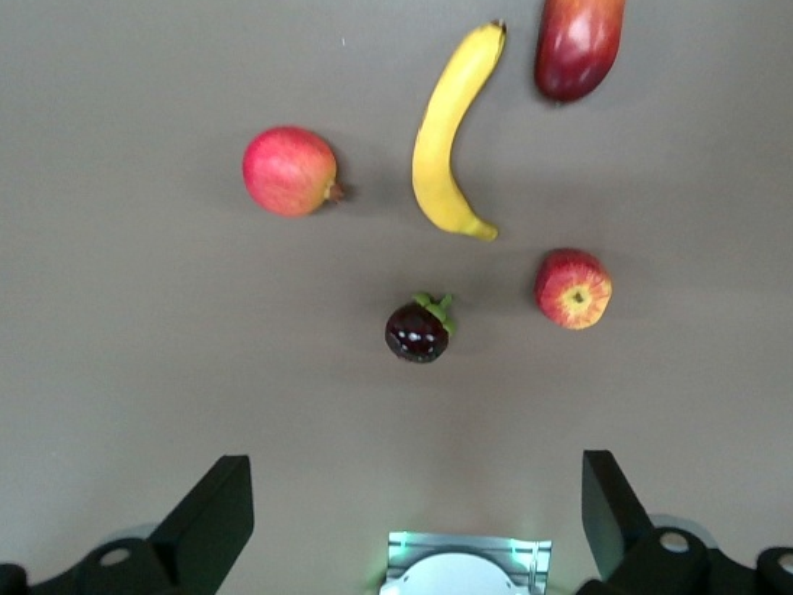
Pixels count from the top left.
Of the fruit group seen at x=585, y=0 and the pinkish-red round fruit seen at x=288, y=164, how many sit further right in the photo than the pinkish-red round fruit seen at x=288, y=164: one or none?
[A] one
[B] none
A
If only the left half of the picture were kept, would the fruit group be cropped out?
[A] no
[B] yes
B
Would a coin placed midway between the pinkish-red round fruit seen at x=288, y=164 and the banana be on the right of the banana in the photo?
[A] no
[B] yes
A
